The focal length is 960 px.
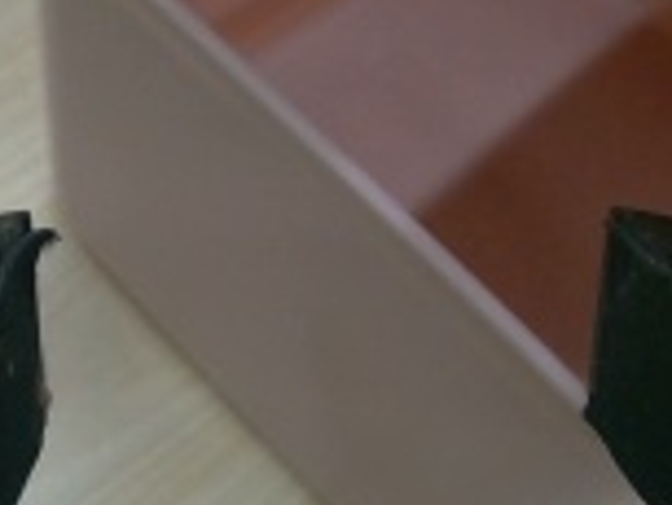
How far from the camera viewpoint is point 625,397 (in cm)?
9.8

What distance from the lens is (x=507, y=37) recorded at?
320mm

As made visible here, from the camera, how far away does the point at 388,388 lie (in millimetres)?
175

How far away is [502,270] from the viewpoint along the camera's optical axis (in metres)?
0.281

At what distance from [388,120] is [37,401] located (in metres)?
0.211

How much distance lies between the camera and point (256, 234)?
0.175 meters

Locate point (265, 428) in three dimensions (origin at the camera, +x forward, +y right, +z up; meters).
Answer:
(0.234, -0.018, -0.043)

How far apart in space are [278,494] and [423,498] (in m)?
0.056

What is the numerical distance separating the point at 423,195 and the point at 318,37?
0.062 m

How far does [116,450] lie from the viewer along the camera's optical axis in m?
0.234

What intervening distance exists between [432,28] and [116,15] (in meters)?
0.170

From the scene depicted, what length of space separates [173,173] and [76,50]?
0.102ft

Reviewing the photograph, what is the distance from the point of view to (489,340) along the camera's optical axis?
0.452 feet

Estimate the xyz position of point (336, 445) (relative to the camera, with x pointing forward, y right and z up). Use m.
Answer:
(0.210, -0.001, -0.042)

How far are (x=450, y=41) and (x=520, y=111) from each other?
3.2 cm

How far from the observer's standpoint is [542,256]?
0.938ft

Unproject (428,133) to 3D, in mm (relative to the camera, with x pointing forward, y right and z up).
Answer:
(296, 27, 37)

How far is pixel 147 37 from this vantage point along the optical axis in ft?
0.520
